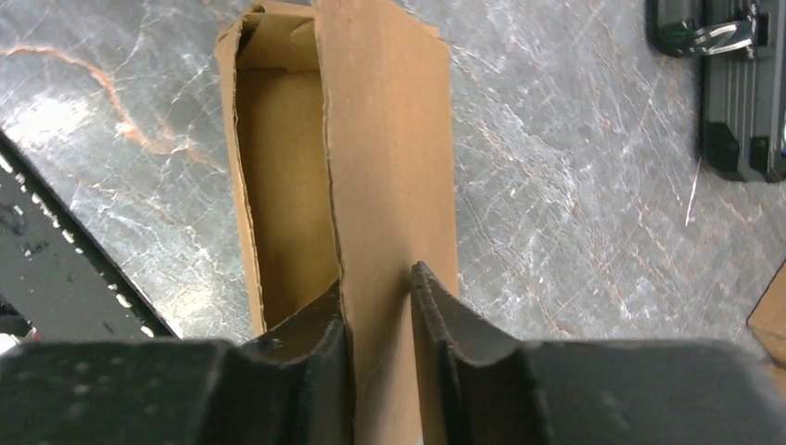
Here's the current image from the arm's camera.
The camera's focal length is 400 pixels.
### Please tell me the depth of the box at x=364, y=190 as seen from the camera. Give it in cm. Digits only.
11.9

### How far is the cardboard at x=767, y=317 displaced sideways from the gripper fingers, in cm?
right by 37.0

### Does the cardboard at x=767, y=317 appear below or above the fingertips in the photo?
below

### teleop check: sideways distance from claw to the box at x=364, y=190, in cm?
left by 0.6

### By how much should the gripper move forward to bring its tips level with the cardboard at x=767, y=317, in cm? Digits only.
9.3

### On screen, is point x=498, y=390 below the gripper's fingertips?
yes

